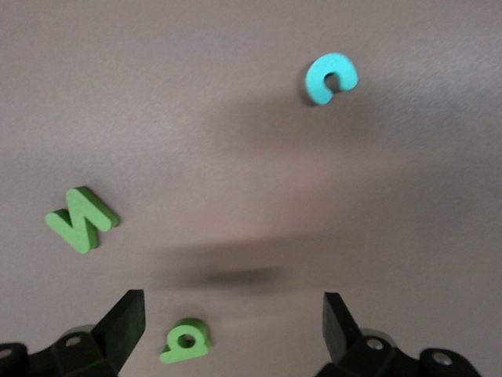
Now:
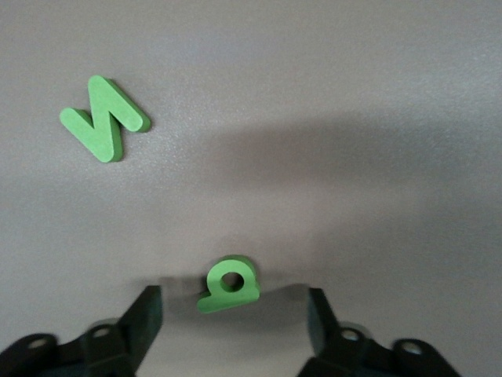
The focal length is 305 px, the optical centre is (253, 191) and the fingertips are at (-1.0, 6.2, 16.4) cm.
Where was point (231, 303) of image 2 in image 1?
[186, 356]
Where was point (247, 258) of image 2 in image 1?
[199, 321]
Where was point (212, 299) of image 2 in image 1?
[171, 353]
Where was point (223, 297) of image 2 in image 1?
[179, 351]
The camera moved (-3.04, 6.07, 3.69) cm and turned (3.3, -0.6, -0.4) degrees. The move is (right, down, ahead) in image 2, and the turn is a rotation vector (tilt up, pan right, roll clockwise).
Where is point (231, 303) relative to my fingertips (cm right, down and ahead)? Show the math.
Same point in image 1: (186, 356)
Lens distortion: small
Without the rotation = (186, 356) rotated by (-3.3, 0.6, 0.4) degrees = (186, 379)
Parallax in y = 379 − 303 = 76 px
Pixels from centre = 379 − 191 = 188 px
Depth = (focal length × move down − pixels from centre × move ahead) / parallax = (305 × 6.07 − 188 × 3.69) / 76 = (1851.35 − 693.72) / 76 = 1157.63 / 76 = 15.2 cm
Right of the camera = (x − centre x) × depth / focal length = (231 − 253) × 15.2 / 305 = -1.1 cm
Down from the camera = (y − centre y) × depth / focal length = (303 − 191) × 15.2 / 305 = 5.6 cm
From the fingertips = (right, down, depth) − fingertips = (-1.1, 5.6, 15.2) − (-1.0, 6.2, 16.4) = (-0.1, -0.6, -1.2) cm
Would closing now pinch that exact spot? yes
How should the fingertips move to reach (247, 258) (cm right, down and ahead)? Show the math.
Same point in image 1: (199, 321)
Lens distortion: small
Without the rotation = (199, 321) rotated by (-3.3, 0.6, 0.4) degrees = (200, 342)
Parallax in y = 342 − 258 = 84 px
Pixels from centre = 342 − 191 = 151 px
Depth = (focal length × move down − pixels from centre × move ahead) / parallax = (305 × 6.07 − 151 × 3.69) / 84 = (1851.35 − 557.19) / 84 = 1294.16 / 84 = 15.4 cm
Right of the camera = (x − centre x) × depth / focal length = (247 − 253) × 15.4 / 305 = -0.3 cm
Down from the camera = (y − centre y) × depth / focal length = (258 − 191) × 15.4 / 305 = 3.4 cm
From the fingertips = (right, down, depth) − fingertips = (-0.3, 3.4, 15.4) − (-1.0, 6.2, 16.4) = (0.7, -2.8, -1.0) cm
Would closing now pinch that exact spot? no
